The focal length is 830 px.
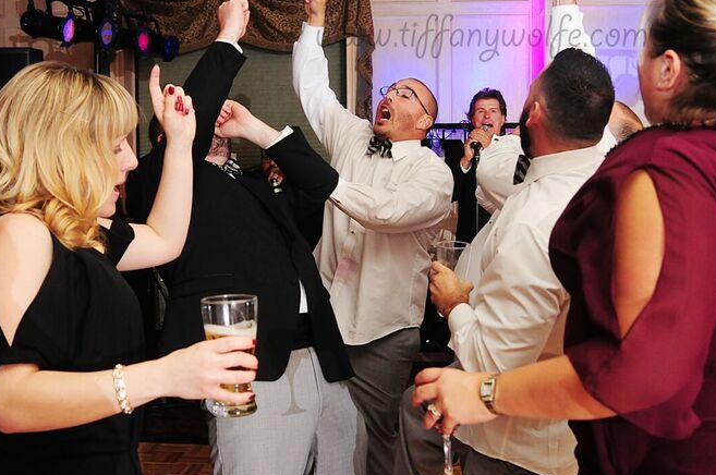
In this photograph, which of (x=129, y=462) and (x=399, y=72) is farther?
(x=399, y=72)

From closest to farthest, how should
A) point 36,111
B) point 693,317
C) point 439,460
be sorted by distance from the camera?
point 693,317
point 36,111
point 439,460

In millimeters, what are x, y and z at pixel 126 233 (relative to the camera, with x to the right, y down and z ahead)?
(-510, -9, 1850)

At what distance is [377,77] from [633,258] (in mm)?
6614

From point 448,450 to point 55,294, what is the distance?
2.87 feet

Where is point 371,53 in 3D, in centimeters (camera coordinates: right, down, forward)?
(12, -162, 731)

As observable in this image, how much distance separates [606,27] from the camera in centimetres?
716

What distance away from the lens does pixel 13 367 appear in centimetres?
133

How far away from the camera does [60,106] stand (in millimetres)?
1492

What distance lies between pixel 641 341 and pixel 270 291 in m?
1.38

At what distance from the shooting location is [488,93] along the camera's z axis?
6190 mm

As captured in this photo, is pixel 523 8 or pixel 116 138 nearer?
pixel 116 138

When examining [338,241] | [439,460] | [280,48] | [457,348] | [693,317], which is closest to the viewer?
[693,317]

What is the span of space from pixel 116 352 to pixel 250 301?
31 cm

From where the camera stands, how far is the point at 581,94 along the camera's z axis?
2.08 meters

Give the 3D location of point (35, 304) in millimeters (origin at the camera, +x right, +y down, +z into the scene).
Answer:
(-526, 109, 1370)

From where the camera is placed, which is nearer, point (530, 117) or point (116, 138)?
point (116, 138)

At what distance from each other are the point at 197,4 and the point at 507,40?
2752 millimetres

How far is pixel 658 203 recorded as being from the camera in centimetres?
109

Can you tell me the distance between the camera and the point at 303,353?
93.0 inches

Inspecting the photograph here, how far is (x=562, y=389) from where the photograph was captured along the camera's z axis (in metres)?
1.17

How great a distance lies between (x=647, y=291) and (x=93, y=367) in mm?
949

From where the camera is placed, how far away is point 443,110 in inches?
297
